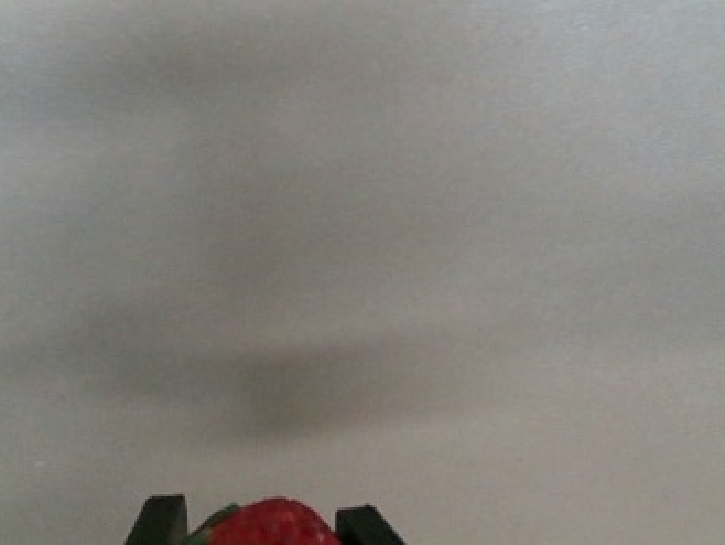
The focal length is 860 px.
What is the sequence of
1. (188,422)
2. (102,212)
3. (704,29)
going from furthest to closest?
(188,422)
(102,212)
(704,29)

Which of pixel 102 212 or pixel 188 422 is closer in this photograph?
pixel 102 212

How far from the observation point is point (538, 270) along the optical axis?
0.24m

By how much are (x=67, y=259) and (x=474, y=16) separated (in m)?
0.13

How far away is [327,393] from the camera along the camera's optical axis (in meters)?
0.26

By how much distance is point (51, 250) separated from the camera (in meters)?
0.24

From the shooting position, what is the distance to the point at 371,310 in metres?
0.25

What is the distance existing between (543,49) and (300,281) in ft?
0.30

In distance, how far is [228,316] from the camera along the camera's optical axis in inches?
9.79

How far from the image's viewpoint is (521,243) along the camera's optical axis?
0.779ft

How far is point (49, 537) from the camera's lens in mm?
278

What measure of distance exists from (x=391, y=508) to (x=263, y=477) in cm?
4.1

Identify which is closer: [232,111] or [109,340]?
[232,111]

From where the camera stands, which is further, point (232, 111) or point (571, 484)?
point (571, 484)

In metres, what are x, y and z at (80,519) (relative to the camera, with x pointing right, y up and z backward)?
(-0.091, -0.080, -0.275)

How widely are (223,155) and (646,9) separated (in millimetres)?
116

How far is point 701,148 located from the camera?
0.23m

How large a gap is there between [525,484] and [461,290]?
66 mm

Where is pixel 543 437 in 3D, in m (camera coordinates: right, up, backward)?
(0.053, -0.049, -0.258)

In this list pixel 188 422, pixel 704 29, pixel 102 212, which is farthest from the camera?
pixel 188 422

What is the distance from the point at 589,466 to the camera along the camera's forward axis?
261mm

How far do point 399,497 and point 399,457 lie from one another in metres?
0.01

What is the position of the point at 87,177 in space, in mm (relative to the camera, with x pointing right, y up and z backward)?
(-78, 27, -236)
